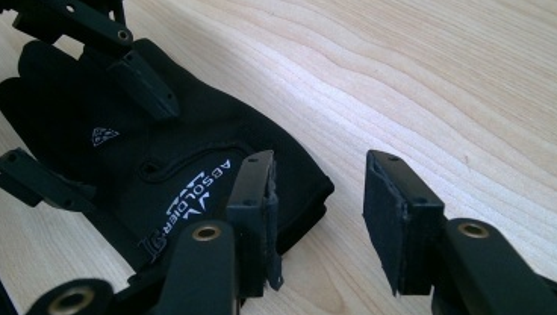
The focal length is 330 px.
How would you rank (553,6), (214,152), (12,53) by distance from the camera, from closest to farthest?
(214,152), (553,6), (12,53)

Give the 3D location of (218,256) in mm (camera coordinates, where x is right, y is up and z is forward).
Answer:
(-11, -19, 63)

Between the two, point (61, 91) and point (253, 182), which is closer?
point (253, 182)

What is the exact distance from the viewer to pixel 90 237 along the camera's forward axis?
0.623ft

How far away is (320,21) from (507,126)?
13.8 cm

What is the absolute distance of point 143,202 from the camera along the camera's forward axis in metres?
0.17

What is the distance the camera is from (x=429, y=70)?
0.658 ft

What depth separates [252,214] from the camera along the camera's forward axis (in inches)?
2.90

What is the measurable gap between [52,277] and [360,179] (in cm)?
17.6

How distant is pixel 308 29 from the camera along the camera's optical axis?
9.06 inches

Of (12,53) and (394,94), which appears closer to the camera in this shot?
(394,94)

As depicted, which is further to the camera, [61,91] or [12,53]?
[12,53]

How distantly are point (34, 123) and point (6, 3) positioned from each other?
0.08 metres

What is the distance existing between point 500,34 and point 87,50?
0.26 meters

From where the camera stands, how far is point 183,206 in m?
0.17

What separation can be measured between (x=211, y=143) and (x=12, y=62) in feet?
0.65

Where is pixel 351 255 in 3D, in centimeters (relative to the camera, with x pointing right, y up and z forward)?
(3.7, -4.9, 16.3)

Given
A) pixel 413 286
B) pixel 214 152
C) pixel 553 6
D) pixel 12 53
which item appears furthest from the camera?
pixel 12 53

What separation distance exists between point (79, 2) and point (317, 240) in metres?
0.16

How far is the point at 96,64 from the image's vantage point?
21.6 cm

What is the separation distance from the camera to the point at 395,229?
0.245ft

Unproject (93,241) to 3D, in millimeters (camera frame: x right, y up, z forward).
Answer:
(-104, -47, 188)

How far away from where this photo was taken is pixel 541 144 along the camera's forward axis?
0.17 metres
